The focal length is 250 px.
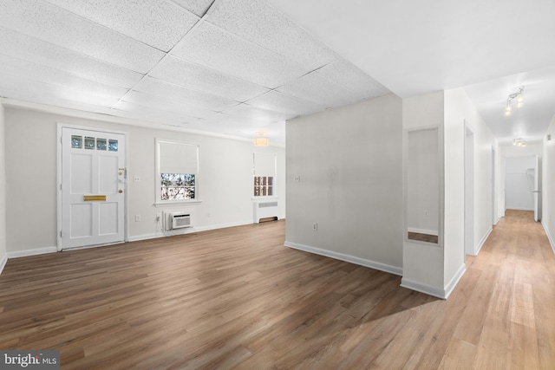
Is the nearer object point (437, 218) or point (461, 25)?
point (461, 25)

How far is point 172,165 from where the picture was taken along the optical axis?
606 centimetres

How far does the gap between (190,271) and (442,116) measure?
12.5ft

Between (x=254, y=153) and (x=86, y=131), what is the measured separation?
4225 millimetres

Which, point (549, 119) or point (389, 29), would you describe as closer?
point (389, 29)

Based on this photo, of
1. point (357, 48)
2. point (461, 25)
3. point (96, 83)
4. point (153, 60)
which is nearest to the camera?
point (461, 25)

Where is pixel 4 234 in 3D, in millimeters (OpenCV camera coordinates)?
(-4466, 809, 4078)

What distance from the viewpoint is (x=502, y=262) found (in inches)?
156

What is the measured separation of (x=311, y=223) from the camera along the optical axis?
15.3ft

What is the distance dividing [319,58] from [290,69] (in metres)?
0.39

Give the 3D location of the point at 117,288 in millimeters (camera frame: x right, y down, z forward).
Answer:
(-1958, 1273, 3047)

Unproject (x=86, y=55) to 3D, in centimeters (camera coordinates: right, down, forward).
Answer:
(-194, -131, 253)

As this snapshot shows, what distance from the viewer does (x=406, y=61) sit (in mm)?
2160

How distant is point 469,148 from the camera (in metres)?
4.00

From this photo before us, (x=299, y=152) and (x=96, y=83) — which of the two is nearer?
(x=96, y=83)

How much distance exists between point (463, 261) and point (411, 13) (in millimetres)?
3471

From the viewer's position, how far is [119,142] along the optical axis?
5305mm

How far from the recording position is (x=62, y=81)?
3225 millimetres

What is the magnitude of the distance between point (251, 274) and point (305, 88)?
268 centimetres

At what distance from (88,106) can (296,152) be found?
3.76 m

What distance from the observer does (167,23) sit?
2.01m

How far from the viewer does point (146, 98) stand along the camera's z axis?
3.84 m

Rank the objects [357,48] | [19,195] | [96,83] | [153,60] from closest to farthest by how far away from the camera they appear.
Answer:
[357,48] < [153,60] < [96,83] < [19,195]
